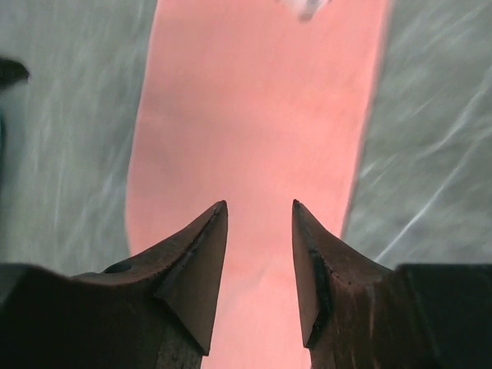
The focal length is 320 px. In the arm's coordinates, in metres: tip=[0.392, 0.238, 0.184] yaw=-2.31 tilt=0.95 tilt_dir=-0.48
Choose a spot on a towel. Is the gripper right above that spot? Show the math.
Towel: pixel (255, 97)
Where the gripper would land: (327, 193)
Gap right in the picture ≈ -0.071 m
Gap up in the picture ≈ 0.096 m
Picture right, in the arm's axes = (cos(yaw), sin(yaw)) = (cos(-2.31), sin(-2.31)) = (-0.674, -0.739)
Picture up, in the arm's axes = (-sin(yaw), cos(yaw)) = (0.739, -0.674)
Move = gap right × picture right + gap up × picture up = -0.071 × (-0.674, -0.739) + 0.096 × (0.739, -0.674) = (0.119, -0.012) m
Goal = tip + move = (0.392, 0.238) + (0.119, -0.012) = (0.511, 0.226) m
Distance to move = √(0.119² + (-0.012)²) = 0.120 m
Lined up (within 0.02 m)? 0.120 ≥ 0.02, so no
